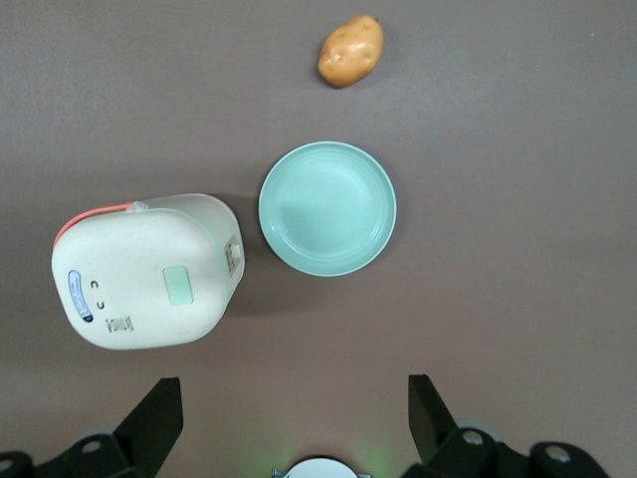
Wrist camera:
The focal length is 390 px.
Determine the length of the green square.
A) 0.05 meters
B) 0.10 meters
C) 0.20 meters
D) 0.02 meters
A
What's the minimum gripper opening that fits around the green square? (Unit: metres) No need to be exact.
0.03 meters.
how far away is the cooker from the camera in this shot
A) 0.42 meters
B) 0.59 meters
A
